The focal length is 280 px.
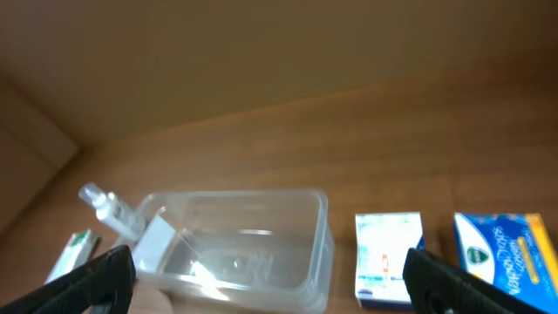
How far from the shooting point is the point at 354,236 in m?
0.406

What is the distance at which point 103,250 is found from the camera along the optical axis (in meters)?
0.575

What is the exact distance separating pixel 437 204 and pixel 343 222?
5.22 inches

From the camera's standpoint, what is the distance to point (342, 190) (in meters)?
0.472

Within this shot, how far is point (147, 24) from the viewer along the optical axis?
0.630 m

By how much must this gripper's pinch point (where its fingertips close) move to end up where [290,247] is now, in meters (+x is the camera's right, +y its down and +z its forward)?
(0.022, 0.104, 0.335)

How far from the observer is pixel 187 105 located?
2.576 ft

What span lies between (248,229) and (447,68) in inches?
20.83

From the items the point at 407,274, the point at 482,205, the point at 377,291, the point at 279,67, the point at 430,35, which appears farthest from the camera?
the point at 279,67

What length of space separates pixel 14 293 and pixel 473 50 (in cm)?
105.8

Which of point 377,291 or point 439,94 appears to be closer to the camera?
point 377,291

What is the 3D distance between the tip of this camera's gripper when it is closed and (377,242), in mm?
287

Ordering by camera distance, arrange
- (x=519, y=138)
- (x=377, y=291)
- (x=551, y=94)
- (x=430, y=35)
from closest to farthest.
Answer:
(x=377, y=291) → (x=519, y=138) → (x=551, y=94) → (x=430, y=35)

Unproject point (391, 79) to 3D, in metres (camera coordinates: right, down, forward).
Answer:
(0.259, -0.172, 0.637)

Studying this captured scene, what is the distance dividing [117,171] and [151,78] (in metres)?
0.279

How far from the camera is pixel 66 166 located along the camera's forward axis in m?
0.942

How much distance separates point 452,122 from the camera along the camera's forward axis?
1.618 feet

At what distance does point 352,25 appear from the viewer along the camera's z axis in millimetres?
565

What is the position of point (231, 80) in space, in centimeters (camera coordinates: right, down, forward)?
(-11.2, -18.7, 70.4)

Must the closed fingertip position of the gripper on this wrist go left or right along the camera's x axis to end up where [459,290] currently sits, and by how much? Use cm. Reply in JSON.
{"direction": "right", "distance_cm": 4.6}

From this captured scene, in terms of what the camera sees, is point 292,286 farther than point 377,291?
Yes

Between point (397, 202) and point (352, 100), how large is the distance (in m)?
0.293

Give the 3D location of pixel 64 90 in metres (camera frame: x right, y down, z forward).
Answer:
(-0.618, -0.191, 0.815)

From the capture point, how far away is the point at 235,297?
1.207 ft

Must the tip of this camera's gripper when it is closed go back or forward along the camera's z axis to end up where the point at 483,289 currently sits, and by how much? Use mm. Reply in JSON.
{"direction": "back", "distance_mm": 29}

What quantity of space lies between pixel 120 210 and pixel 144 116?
1.302 ft

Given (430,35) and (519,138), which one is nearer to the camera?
(519,138)
